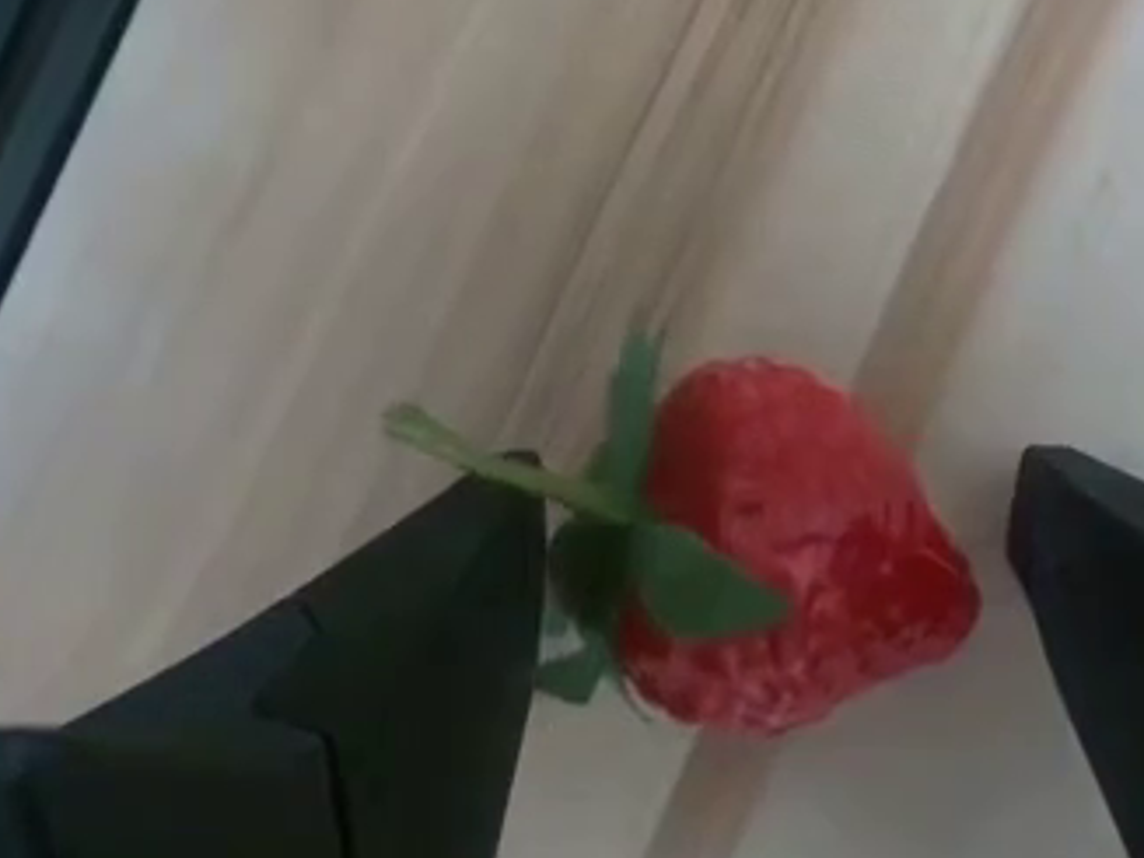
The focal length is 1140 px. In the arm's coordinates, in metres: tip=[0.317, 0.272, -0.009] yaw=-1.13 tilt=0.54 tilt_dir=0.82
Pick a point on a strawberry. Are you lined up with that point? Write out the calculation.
Strawberry: at (778, 548)
Where the gripper would land: (792, 487)
Error right in the picture ≈ 0.000 m
Error up in the picture ≈ -0.004 m
Picture right, in the arm's axes = (cos(yaw), sin(yaw)) = (cos(-1.13), sin(-1.13)) = (0.427, -0.904)
Picture up, in the arm's axes = (-sin(yaw), cos(yaw)) = (0.904, 0.427)
Move = error right · picture right + error up · picture up = 0.000 · (0.427, -0.904) + (-0.004) · (0.904, 0.427) = (-0.004, -0.002) m
Goal = tip + move = (0.317, 0.272) + (-0.004, -0.002) = (0.313, 0.270) m
Length of the move = √((-0.004)² + (-0.002)²) = 0.004 m
Lined up (within 0.02 m)? 0.004 < 0.02, so yes
